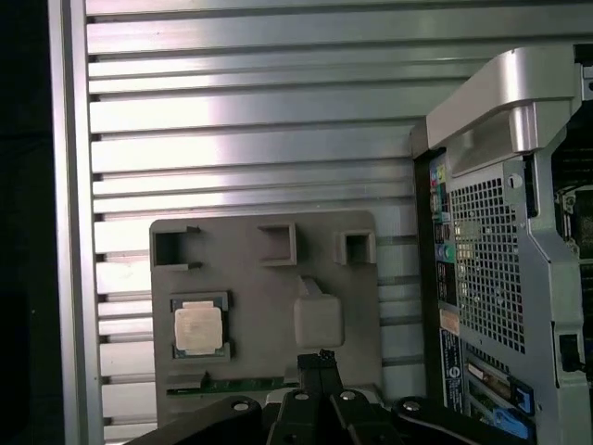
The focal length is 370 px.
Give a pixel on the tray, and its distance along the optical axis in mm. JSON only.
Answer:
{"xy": [242, 245], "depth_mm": 356}

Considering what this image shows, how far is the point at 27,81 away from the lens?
1.191m

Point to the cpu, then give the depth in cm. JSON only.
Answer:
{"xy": [199, 326], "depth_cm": 33.8}

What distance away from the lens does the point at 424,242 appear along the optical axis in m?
0.349

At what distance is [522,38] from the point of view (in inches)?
14.71

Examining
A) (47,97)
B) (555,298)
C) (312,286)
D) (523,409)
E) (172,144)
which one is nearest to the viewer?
(555,298)

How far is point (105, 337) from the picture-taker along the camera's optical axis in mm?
359

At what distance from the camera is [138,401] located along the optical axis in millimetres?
355

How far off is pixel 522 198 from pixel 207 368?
0.299 meters

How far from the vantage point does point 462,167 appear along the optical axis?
29.0 centimetres

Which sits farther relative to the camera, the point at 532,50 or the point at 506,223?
the point at 506,223

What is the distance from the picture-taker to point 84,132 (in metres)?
0.363

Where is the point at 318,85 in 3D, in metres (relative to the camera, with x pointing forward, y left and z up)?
(0.369, -0.024, 0.141)

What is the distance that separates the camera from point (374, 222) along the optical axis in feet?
1.200

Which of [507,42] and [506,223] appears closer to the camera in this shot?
[506,223]

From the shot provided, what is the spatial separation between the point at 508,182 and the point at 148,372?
348mm

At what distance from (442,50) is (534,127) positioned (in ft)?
0.693

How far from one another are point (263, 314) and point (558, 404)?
9.22 inches

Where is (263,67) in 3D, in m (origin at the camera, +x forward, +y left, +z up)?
(0.369, 0.031, 0.160)
